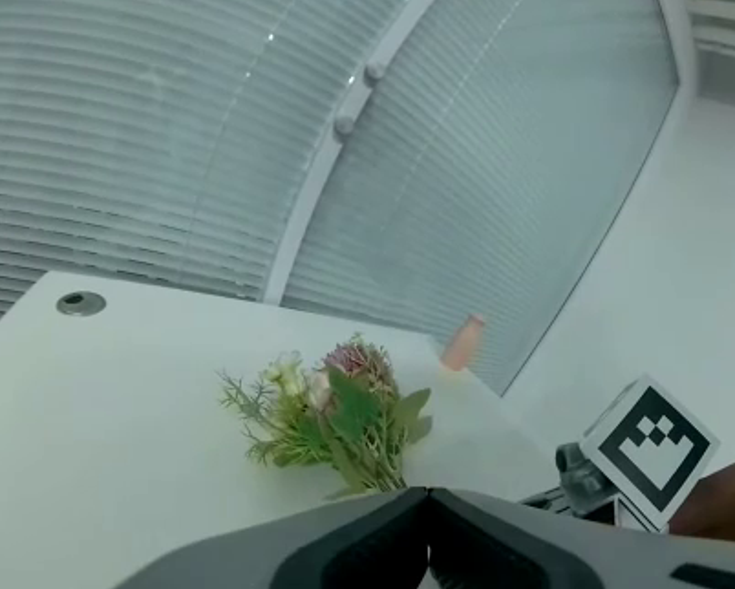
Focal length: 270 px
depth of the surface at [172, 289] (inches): 16.3
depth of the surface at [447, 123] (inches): 20.6
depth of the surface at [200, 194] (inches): 17.0
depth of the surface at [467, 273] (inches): 28.1
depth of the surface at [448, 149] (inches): 21.7
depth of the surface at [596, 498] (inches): 3.4
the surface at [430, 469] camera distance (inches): 10.6
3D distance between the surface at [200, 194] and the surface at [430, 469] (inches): 20.6
